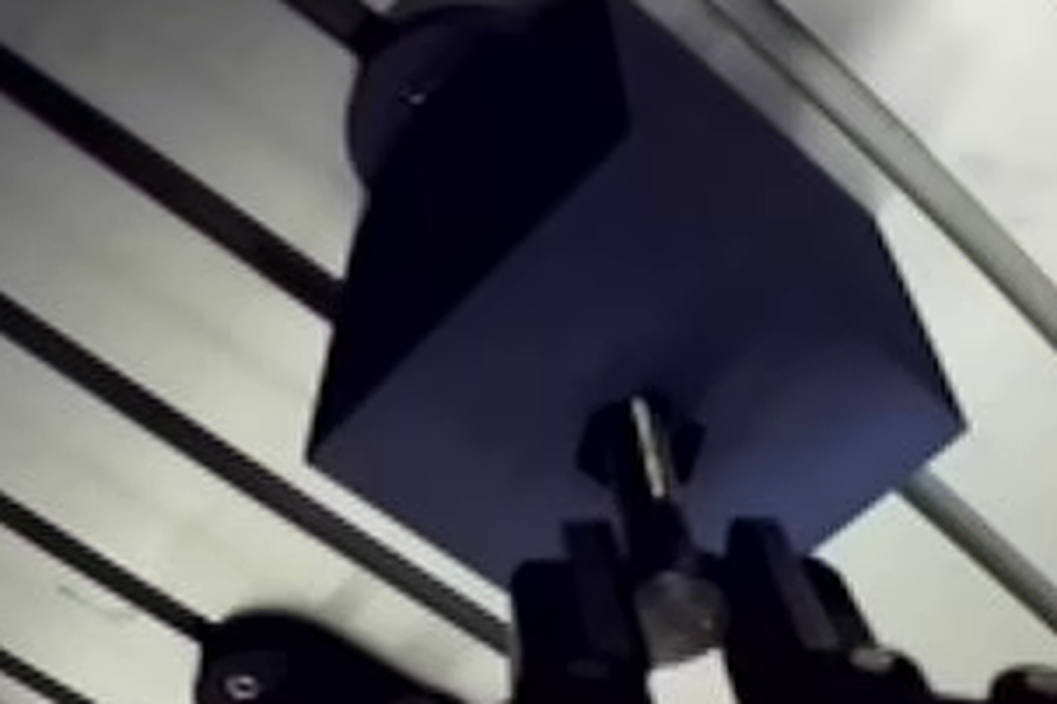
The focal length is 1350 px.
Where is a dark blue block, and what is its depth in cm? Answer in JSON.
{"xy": [617, 250], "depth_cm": 18.3}
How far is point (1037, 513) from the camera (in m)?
0.295
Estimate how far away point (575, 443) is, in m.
0.204
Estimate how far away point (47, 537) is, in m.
0.324
